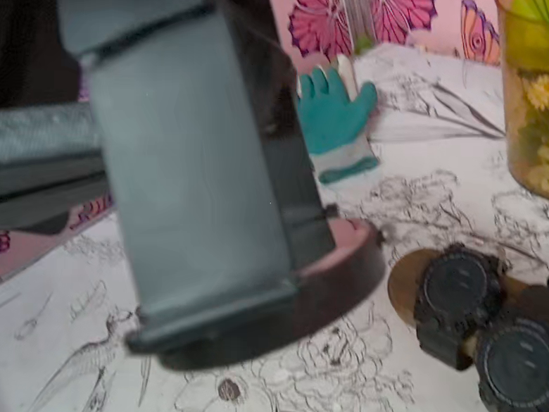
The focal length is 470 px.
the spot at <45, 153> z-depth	9.7 cm
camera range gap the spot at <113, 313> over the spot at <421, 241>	7.3 cm
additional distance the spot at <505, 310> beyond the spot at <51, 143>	13.1 cm
